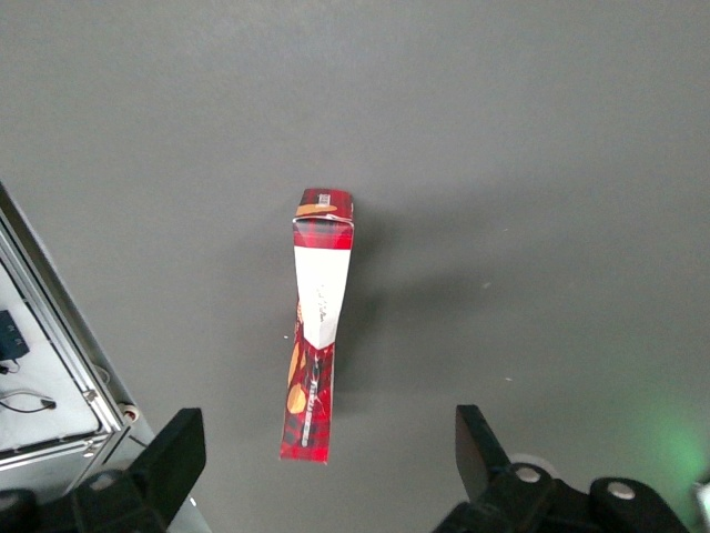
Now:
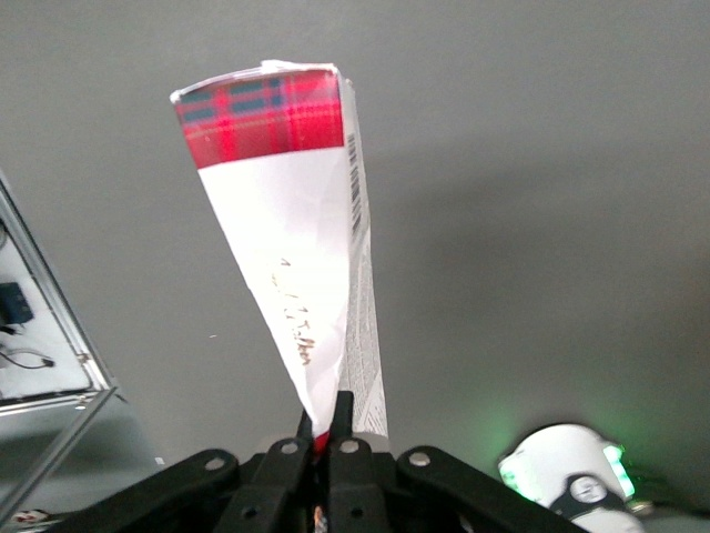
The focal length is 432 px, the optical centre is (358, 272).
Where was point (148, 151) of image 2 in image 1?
[185, 40]
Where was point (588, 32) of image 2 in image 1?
out of view
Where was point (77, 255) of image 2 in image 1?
[79, 226]
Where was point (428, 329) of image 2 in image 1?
[608, 298]
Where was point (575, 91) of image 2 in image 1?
out of view
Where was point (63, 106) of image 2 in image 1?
out of view
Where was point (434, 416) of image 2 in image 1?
[606, 430]
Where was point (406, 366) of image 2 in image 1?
[571, 359]
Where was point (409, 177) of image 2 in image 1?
[600, 50]
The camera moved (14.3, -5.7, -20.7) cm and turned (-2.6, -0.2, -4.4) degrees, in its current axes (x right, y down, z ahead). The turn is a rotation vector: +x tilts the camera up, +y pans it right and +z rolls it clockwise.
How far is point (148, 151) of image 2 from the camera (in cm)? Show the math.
Match in image 1: (185, 40)
Lens distortion: small
Corrected for the turn = (185, 40) rotated by (2.6, 0.2, 4.4) degrees = (202, 1)
Parallax in y = 1 − 151 = -150 px
Pixels from centre = 1 − 272 = -271 px
Depth = (focal length × move down − pixels from centre × move ahead) / parallax = (432 × (-5.7) − (-271) × (-20.7)) / (-150) = (-2462.4 − 5609.7) / (-150) = -8072.1 / (-150) = 53.8 cm
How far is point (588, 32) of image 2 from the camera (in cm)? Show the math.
Match in image 1: out of view, so can't triangulate
Estimated depth ≈ 47.0 cm
